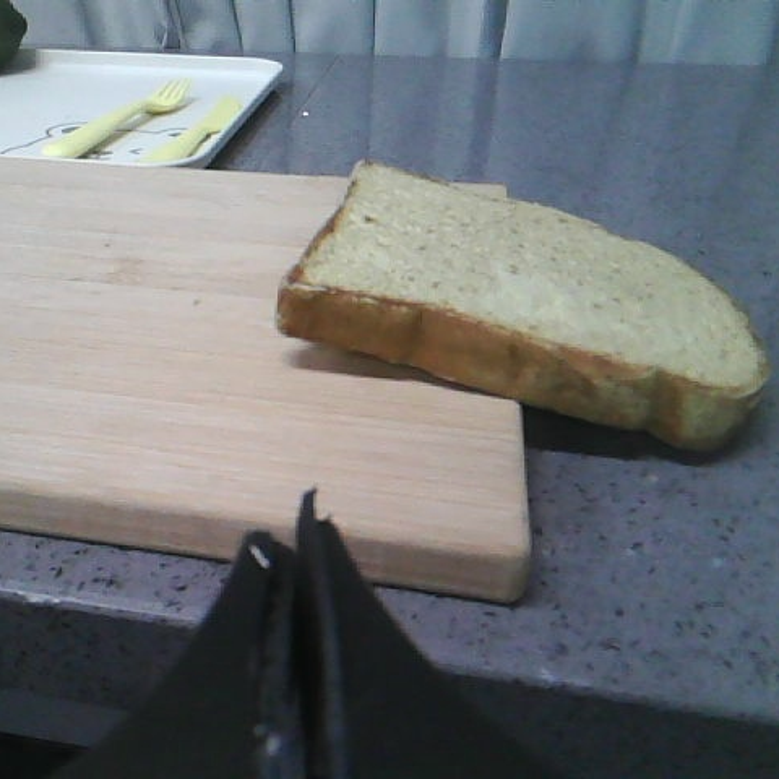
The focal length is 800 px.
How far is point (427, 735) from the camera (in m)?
0.066
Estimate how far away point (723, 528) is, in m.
0.210
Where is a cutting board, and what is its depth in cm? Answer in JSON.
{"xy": [39, 348], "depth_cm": 25.6}
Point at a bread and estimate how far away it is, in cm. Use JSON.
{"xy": [497, 292], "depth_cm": 24.3}
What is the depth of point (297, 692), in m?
0.099
